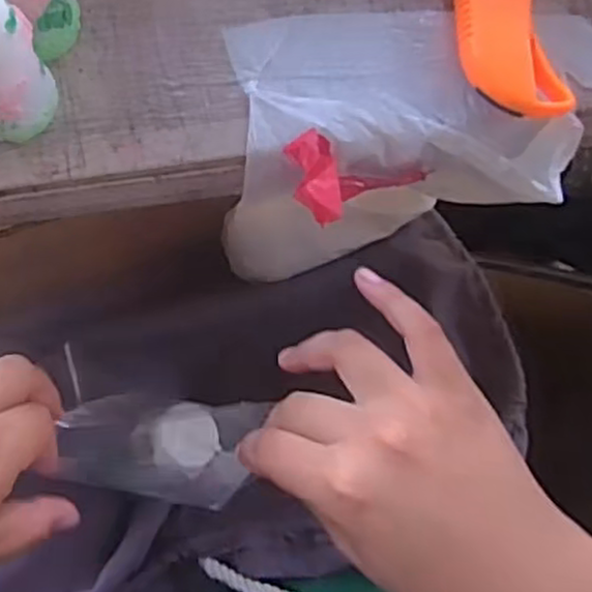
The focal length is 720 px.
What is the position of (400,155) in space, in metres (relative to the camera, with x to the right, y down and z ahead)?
(0.050, -0.071, 0.363)

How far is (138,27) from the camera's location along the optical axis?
34.2 centimetres

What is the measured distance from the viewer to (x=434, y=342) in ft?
1.060

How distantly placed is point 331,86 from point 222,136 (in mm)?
60

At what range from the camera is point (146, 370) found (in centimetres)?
54.0

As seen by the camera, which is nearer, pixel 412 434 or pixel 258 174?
pixel 412 434

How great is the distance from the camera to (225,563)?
0.500 m

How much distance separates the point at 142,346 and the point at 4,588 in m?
0.173

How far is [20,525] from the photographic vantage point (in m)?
0.298

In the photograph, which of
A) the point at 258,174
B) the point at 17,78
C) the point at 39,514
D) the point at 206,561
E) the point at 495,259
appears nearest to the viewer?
the point at 17,78

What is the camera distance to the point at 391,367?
315mm

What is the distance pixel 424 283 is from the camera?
49.2 cm

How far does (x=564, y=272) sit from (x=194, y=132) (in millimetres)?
554

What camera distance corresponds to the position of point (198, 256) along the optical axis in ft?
1.742

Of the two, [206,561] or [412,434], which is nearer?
[412,434]

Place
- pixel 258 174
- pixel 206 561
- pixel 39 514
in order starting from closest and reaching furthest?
1. pixel 39 514
2. pixel 258 174
3. pixel 206 561

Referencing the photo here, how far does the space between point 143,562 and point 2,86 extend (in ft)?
1.113

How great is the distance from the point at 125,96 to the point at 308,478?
0.188m

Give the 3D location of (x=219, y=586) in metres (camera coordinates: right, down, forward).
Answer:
(-0.053, 0.176, 0.497)

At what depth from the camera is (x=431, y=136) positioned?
1.167 ft

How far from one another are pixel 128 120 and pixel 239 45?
69mm

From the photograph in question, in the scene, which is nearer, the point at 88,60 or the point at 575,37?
the point at 88,60

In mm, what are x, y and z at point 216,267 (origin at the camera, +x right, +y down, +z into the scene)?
(-59, -23, 533)
